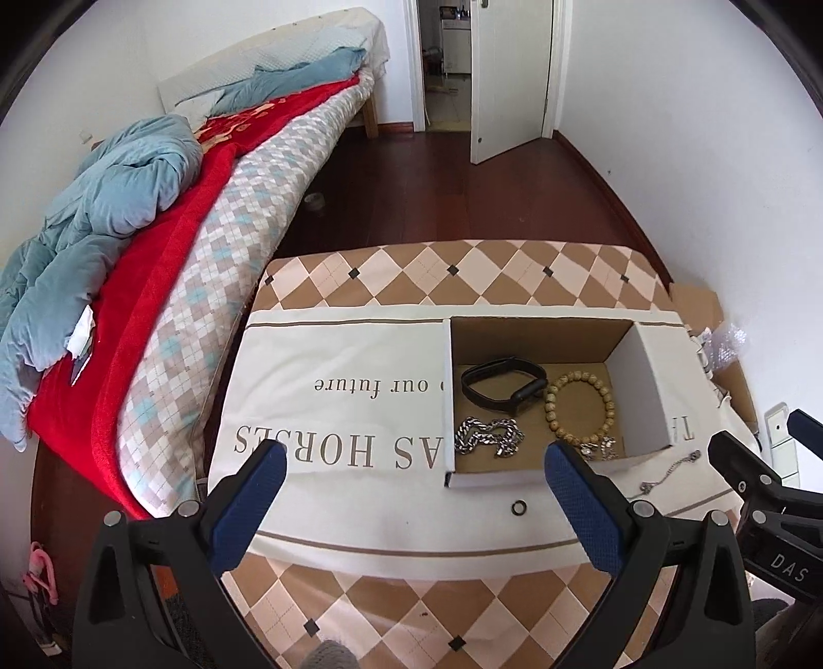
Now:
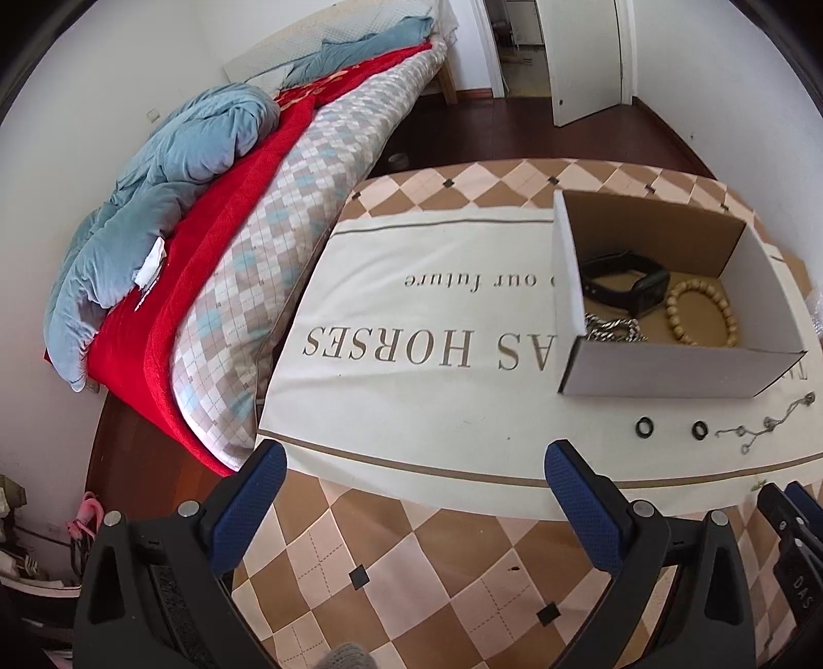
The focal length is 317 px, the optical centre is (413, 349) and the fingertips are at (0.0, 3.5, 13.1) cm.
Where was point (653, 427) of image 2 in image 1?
[526, 507]
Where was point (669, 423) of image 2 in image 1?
[541, 502]
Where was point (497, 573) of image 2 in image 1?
[412, 617]
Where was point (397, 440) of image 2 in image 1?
[322, 526]
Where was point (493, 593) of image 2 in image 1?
[412, 631]
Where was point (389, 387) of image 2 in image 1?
[309, 484]
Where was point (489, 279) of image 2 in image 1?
[387, 385]
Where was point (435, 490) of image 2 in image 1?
[356, 562]
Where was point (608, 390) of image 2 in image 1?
[486, 484]
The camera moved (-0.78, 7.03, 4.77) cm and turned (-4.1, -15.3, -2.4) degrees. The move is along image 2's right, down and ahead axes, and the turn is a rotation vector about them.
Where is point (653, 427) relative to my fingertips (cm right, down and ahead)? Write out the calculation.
In image 1: (526, 507)
Lens distortion: too large to triangulate
Depth ≈ 15.6 cm
Right of the camera ≈ 15.4 cm
Down from the camera ≈ 5.0 cm
From the fingertips = (right, down, depth) − fingertips = (15.4, 5.0, 15.6) − (0.0, 3.5, 13.1) = (15.4, 1.5, 2.5) cm
Would closing now pinch that exact spot? no
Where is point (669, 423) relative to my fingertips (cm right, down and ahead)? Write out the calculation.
In image 1: (541, 502)
Lens distortion: too large to triangulate
Depth ≈ 15.4 cm
Right of the camera ≈ 16.9 cm
Down from the camera ≈ 4.9 cm
From the fingertips = (right, down, depth) − fingertips = (16.9, 4.9, 15.4) − (0.0, 3.5, 13.1) = (16.9, 1.4, 2.3) cm
Would closing now pinch that exact spot? no
